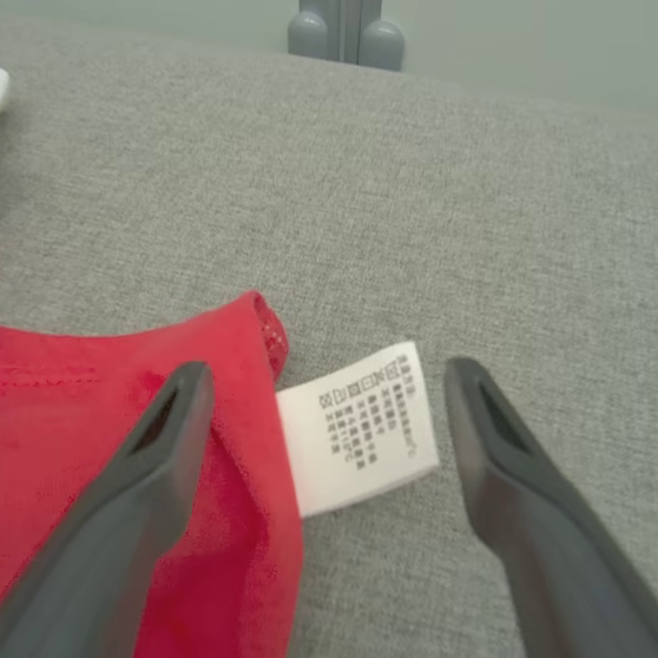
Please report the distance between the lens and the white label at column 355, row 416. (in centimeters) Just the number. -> 11.4
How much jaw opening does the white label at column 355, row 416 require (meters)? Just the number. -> 0.029
